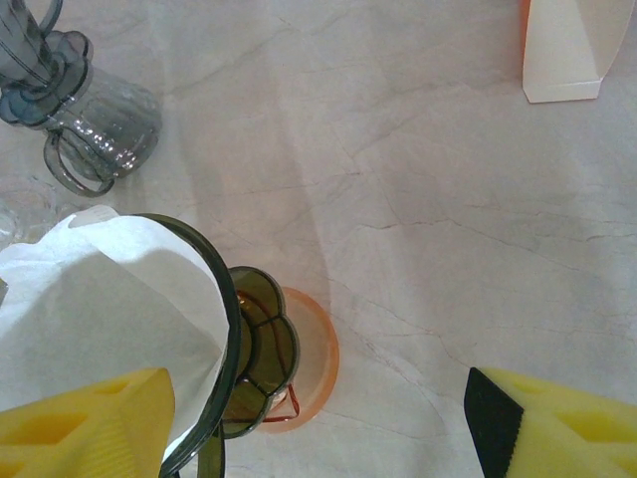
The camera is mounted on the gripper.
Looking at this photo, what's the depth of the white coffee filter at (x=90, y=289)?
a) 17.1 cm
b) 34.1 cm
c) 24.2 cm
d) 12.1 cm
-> a
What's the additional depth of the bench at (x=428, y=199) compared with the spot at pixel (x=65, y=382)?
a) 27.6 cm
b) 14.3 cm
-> b
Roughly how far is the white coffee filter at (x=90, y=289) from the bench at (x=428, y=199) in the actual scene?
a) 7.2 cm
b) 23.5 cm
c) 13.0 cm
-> b
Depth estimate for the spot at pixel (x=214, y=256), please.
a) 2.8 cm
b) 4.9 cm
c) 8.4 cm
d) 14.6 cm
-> d
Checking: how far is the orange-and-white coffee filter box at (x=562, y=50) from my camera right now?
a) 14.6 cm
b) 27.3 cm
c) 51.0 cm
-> b
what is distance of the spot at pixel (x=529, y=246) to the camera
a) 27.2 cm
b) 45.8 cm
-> a
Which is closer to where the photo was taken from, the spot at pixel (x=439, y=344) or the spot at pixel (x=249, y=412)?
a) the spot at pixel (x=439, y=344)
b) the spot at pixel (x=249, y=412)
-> b
